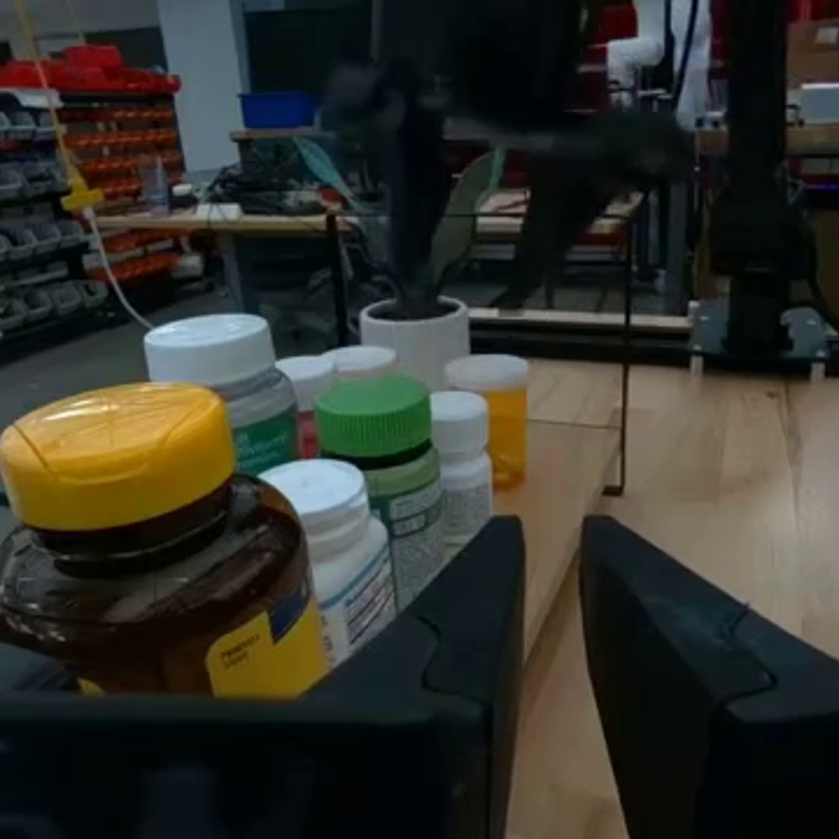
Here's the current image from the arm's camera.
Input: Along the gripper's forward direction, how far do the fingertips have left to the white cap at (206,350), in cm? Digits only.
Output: 19.5
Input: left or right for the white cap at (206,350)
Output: left
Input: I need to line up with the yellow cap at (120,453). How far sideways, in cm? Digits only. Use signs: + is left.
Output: 8.5
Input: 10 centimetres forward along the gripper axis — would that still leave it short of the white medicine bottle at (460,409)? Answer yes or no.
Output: Yes
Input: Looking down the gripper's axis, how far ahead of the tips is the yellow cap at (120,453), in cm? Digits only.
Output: 4.2
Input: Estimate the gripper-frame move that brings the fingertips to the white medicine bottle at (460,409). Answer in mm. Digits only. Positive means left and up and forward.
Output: 25, -46, 203
